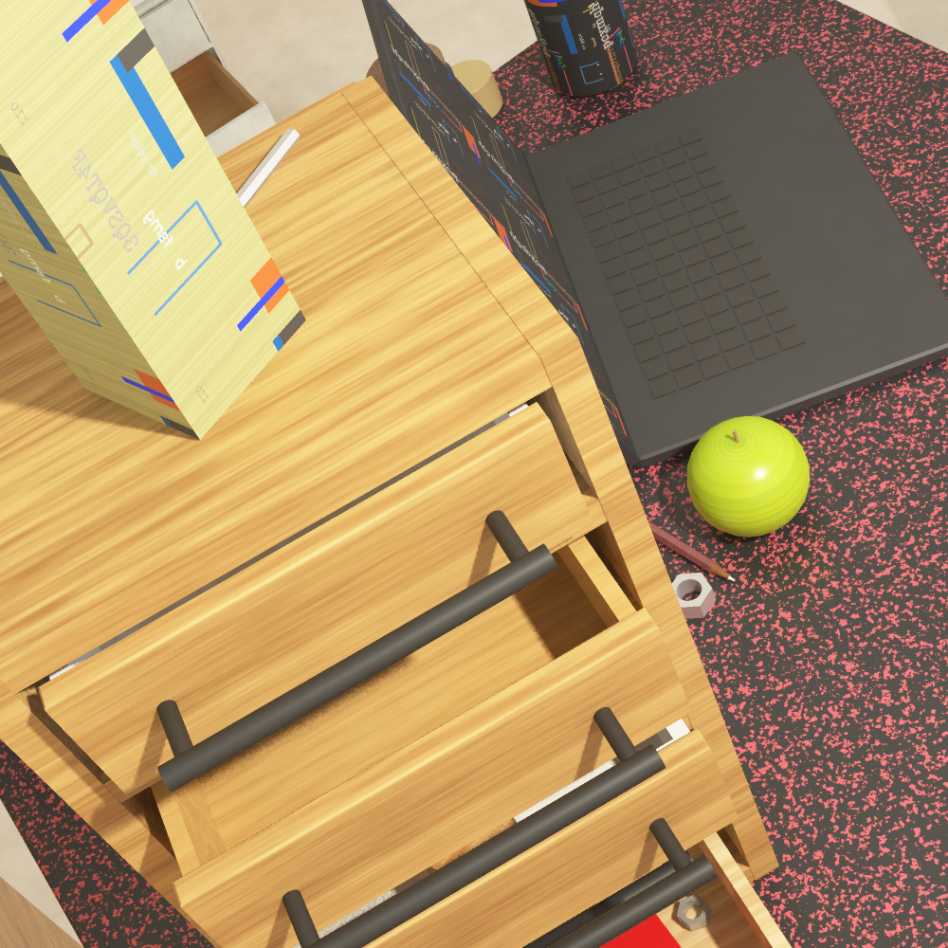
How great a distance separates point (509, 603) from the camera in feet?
2.50

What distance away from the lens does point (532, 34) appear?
297.8 centimetres

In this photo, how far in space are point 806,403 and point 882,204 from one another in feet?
0.62

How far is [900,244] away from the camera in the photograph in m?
1.19

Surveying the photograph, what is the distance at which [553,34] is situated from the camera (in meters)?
1.37

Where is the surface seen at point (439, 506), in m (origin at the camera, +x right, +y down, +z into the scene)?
(-0.013, 0.012, 0.623)

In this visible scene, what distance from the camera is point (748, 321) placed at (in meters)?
1.19

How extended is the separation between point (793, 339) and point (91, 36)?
0.71m

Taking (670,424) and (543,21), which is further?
(543,21)

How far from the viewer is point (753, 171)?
1.28 meters

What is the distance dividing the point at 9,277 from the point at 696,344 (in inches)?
25.65

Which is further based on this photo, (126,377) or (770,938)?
(770,938)

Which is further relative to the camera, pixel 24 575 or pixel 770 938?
pixel 770 938

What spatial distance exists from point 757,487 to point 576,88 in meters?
0.51

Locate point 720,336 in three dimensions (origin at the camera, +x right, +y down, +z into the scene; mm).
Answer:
(175, -98, 1186)

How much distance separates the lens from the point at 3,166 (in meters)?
0.54

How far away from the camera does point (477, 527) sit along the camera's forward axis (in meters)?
0.64
